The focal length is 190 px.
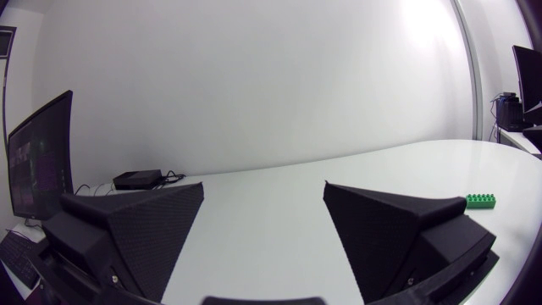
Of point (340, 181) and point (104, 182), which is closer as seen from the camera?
point (340, 181)

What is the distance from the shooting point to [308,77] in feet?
2.406

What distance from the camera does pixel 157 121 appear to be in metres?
0.785

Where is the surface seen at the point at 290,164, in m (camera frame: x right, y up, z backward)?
(0.123, -0.114, -0.806)

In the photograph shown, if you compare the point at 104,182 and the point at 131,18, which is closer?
the point at 131,18

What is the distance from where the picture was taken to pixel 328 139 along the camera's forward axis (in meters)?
0.777

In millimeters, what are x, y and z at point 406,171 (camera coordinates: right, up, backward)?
(469, -110, -491)

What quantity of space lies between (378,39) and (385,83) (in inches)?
8.31

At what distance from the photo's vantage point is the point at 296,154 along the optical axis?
0.793 meters

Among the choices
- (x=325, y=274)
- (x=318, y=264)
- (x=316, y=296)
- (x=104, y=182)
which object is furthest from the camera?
(x=104, y=182)

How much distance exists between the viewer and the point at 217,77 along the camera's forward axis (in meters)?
0.744

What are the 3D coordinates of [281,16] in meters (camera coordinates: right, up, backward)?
(0.082, 0.505, -0.687)

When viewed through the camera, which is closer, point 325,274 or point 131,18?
point 325,274

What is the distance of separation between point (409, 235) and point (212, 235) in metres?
0.416

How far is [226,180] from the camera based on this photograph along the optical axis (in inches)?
28.22

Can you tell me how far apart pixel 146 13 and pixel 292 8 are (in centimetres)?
71.4

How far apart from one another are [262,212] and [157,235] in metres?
0.427

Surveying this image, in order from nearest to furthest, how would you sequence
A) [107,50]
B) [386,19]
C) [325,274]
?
[325,274] → [386,19] → [107,50]

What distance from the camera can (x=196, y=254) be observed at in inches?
12.32

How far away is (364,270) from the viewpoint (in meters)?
0.062

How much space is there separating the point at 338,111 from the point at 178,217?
779 mm

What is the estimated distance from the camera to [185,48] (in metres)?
0.722

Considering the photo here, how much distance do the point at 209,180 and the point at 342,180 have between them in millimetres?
502
